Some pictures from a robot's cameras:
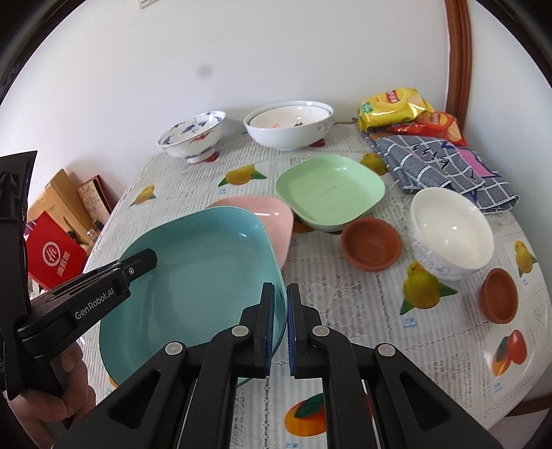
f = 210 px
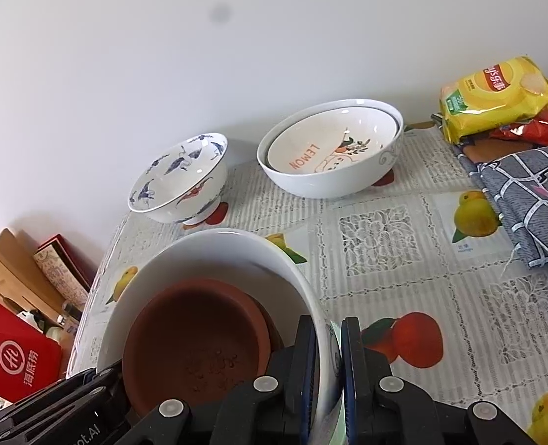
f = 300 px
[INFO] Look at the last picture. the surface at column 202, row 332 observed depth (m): 0.136
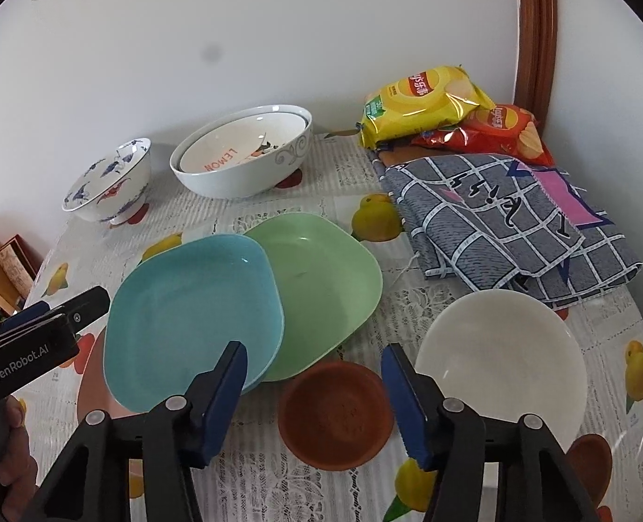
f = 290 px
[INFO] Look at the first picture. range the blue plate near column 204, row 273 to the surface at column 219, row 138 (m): 0.390
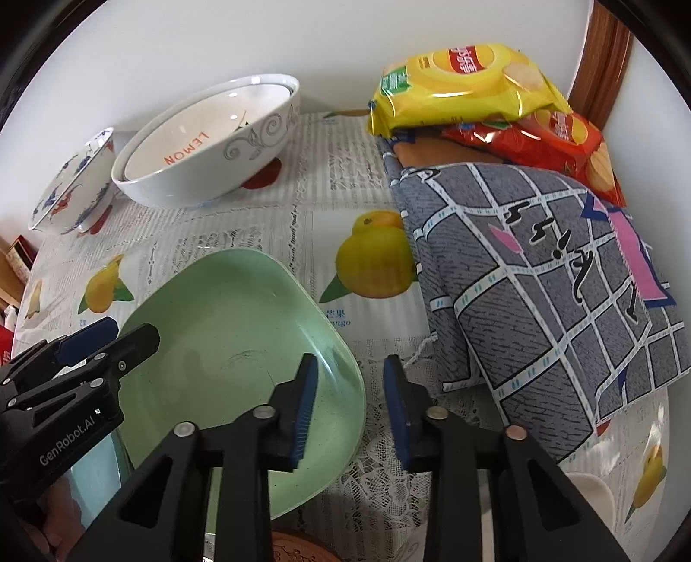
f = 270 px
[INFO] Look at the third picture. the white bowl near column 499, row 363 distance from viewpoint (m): 0.168
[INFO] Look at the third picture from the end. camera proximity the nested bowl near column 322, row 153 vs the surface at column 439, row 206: surface at column 439, row 206
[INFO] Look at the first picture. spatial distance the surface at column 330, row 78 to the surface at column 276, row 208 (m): 0.420
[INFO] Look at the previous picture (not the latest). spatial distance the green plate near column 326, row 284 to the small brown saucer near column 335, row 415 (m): 0.114
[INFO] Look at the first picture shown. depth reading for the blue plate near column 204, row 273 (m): 0.156
